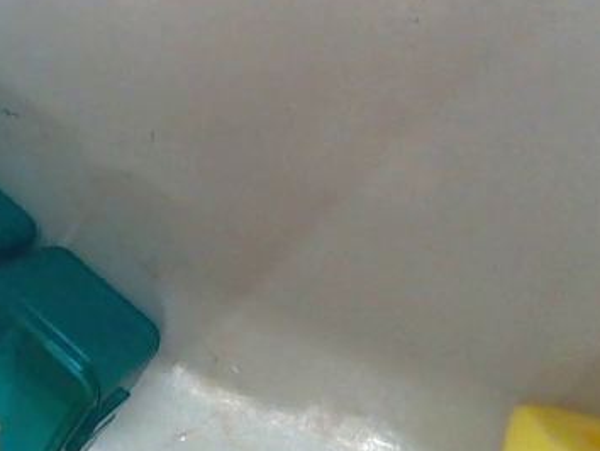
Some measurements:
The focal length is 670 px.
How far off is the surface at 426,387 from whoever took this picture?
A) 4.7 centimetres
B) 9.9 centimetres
B)
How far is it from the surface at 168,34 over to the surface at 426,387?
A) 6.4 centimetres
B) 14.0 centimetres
A)
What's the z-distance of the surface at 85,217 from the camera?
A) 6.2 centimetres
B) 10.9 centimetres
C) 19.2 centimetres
B)
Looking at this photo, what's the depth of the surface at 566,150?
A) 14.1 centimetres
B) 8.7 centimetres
B)
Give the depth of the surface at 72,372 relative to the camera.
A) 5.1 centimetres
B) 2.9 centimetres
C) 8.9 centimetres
C)
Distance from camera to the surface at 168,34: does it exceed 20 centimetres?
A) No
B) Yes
A)
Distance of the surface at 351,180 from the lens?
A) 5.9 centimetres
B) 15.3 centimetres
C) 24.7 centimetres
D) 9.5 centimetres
D)
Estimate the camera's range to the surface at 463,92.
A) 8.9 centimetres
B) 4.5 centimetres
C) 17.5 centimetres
A)
